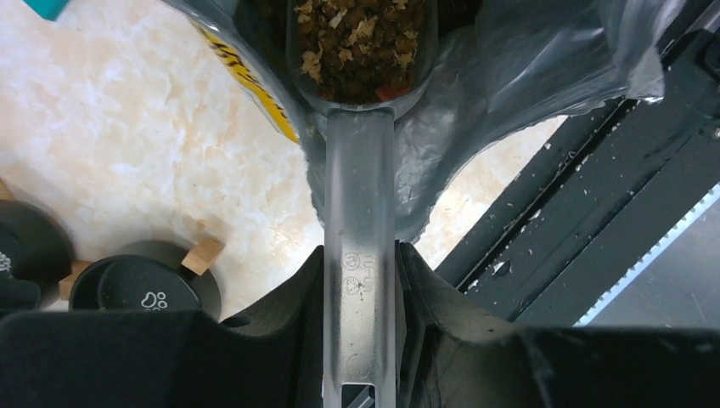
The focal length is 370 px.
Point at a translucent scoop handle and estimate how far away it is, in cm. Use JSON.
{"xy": [358, 325], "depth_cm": 11.9}
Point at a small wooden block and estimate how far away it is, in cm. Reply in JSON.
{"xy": [201, 257], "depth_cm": 33.5}
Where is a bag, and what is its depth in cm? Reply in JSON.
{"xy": [551, 55], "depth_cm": 11.7}
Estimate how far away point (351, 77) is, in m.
0.151
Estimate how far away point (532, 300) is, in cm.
38.1
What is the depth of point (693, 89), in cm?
32.6
